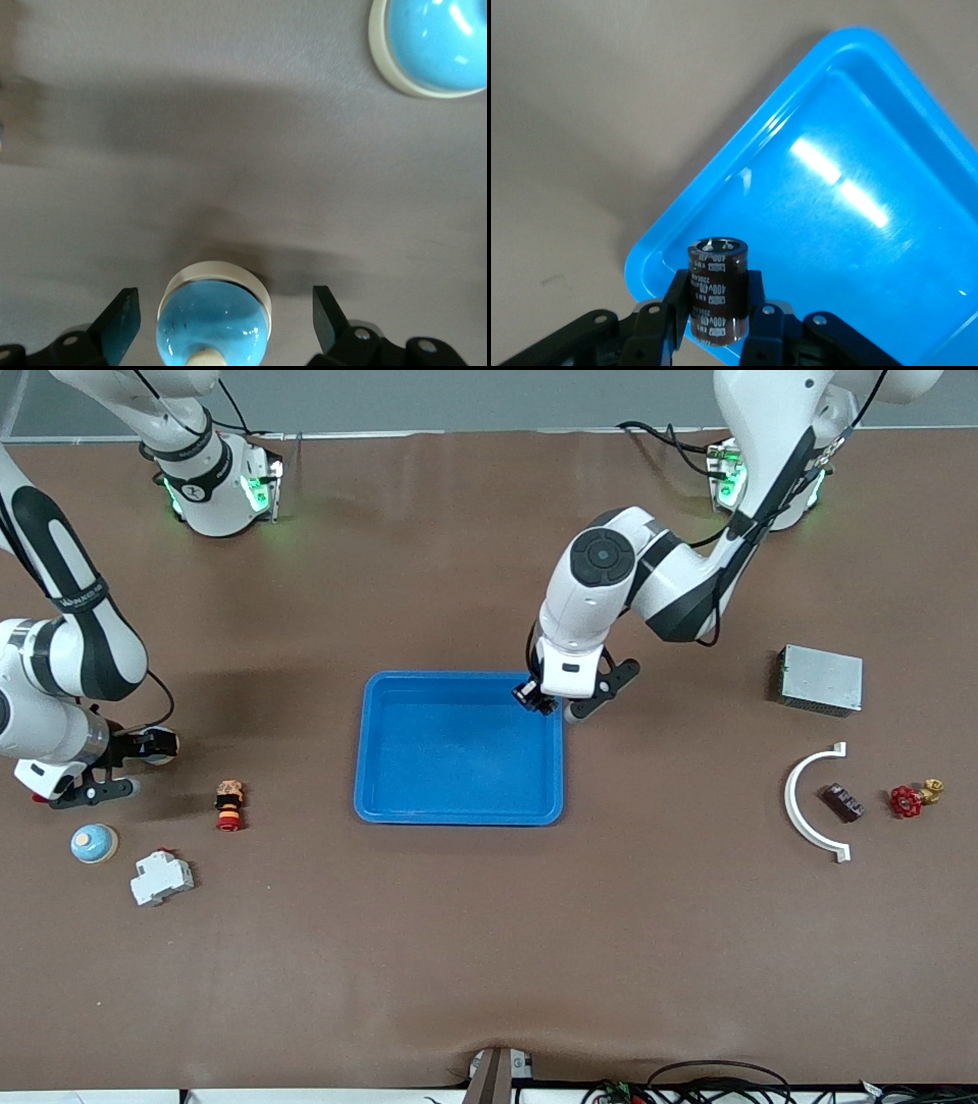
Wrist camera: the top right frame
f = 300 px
Work out how long the capacitor @ (717,289) is. Answer in centimetres. Tell me briefly.
=> The estimated length of the capacitor @ (717,289) is 5.1 cm.
How much jaw opening does the capacitor @ (717,289) require? Answer in centimetres. Tell me briefly.
=> To grasp the capacitor @ (717,289), the gripper must open about 2.7 cm.
